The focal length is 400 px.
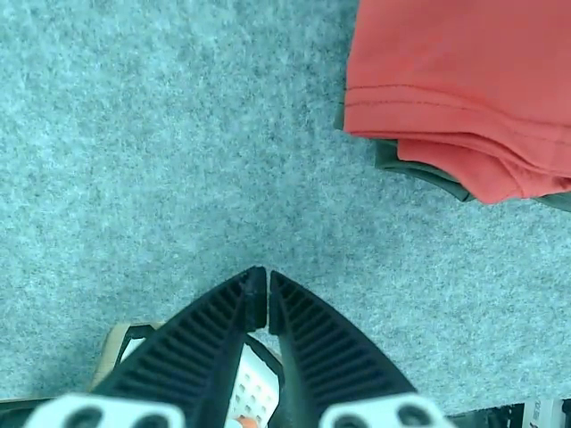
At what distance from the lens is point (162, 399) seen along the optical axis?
0.079 m

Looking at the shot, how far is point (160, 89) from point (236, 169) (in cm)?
5.4

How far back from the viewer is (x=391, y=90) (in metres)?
0.162

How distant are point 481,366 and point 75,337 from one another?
0.261m

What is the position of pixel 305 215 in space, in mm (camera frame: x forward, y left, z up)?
(225, -6, 0)

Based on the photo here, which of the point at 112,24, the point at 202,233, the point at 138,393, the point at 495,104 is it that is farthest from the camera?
the point at 202,233

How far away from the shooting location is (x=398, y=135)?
16.4 cm

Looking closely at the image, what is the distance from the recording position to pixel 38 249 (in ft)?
0.758

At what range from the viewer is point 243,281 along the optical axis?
0.413 ft

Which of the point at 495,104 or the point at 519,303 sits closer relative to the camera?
the point at 495,104

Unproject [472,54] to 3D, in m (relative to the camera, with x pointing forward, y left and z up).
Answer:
(0.156, -0.069, 0.062)

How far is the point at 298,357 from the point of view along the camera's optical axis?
0.096 metres

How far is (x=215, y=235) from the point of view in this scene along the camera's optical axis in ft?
0.746

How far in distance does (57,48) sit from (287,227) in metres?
0.144

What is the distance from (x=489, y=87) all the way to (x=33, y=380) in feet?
1.031

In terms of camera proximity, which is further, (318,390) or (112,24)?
(112,24)

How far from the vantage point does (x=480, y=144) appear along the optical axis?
15.9 centimetres

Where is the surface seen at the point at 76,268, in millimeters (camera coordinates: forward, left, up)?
(236, 127, -32)

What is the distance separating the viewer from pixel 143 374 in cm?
8.4

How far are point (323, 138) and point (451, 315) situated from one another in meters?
0.137

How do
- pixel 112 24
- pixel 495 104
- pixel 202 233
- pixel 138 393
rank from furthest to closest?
pixel 202 233 > pixel 112 24 > pixel 495 104 > pixel 138 393

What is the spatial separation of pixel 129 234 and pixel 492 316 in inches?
8.84

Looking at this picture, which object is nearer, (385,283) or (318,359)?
(318,359)
